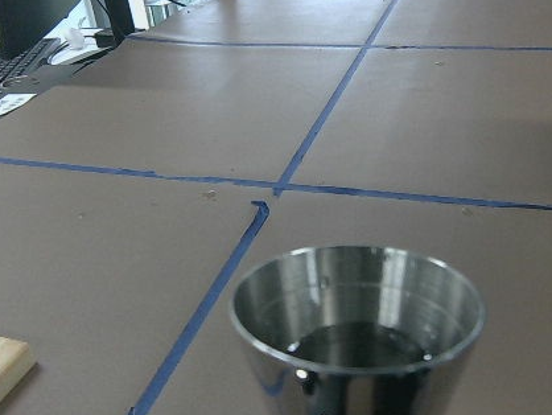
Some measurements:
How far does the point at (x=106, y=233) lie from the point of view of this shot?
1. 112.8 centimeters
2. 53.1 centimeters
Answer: 2
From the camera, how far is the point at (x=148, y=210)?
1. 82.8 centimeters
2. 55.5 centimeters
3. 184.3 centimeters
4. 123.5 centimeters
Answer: 2
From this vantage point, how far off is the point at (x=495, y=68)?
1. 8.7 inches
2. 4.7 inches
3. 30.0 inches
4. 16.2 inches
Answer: 3
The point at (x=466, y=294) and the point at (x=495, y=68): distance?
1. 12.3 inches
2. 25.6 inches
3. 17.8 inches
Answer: 2
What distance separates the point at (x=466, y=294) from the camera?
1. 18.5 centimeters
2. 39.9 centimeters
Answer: 1
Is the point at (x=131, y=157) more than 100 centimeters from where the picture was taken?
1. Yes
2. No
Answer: 2
